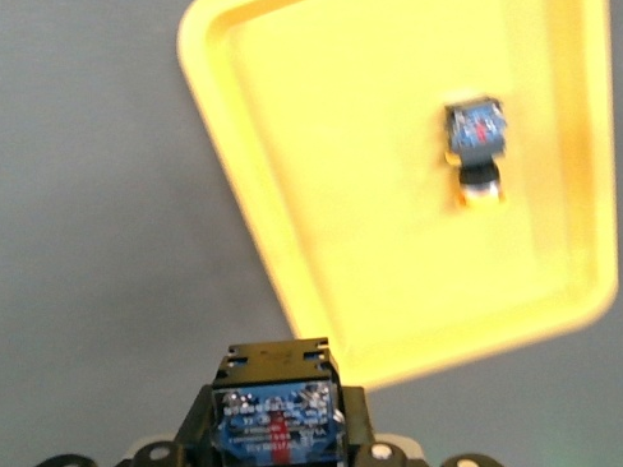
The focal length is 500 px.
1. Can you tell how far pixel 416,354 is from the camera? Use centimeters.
44.0
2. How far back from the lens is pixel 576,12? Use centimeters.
32.9
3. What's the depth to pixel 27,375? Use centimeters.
44.1
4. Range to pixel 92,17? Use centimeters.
32.4
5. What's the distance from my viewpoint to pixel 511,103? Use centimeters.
37.0
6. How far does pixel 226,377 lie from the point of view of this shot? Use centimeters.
14.1
